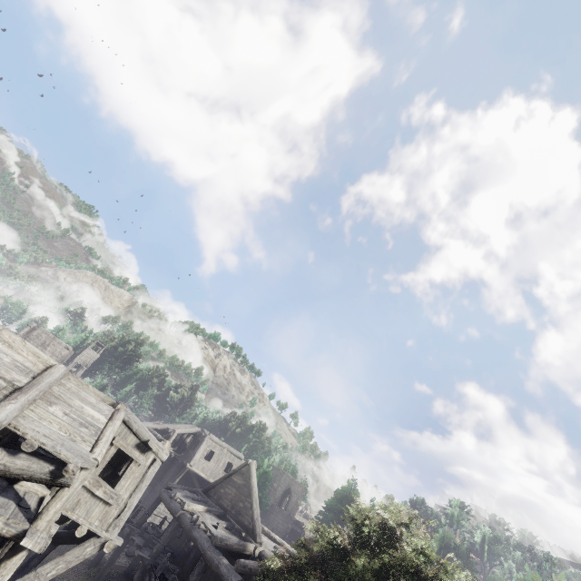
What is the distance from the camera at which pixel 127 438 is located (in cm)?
1040

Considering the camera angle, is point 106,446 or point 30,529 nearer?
point 30,529

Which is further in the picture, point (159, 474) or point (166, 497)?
point (159, 474)

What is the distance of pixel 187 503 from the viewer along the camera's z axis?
639 inches

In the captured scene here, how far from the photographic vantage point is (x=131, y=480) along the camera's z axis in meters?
10.1

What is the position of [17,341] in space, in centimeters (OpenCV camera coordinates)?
(-876, 165, 933)

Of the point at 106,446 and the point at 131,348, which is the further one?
the point at 131,348

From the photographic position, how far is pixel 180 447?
30.5 metres

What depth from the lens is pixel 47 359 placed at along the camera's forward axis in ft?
31.7

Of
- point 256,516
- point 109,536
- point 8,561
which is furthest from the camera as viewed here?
point 256,516

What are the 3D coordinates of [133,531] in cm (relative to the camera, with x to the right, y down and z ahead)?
(-933, 1436, 1731)

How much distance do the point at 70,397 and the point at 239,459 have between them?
78.5ft

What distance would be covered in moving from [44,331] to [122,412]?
33.0 metres

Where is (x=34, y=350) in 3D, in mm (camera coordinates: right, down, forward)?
(-8398, 1984, 9547)

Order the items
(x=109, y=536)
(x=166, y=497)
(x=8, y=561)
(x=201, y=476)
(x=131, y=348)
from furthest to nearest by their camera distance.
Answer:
(x=131, y=348), (x=201, y=476), (x=166, y=497), (x=109, y=536), (x=8, y=561)

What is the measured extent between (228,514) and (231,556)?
2.92 meters

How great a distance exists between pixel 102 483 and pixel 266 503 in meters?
26.7

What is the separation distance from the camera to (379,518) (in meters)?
10.2

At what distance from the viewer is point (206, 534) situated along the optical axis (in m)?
13.8

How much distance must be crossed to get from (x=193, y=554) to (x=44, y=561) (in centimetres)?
975

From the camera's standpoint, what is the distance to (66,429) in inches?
320

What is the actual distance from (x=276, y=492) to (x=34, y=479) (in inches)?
1797

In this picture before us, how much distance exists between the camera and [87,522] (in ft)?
30.2
